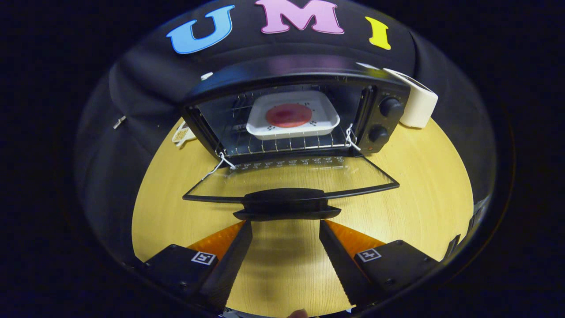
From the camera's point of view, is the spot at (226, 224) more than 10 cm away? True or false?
True
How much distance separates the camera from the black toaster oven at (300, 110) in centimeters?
Roughly 21.0 cm.
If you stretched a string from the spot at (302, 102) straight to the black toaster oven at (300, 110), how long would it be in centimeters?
roughly 3.0 cm
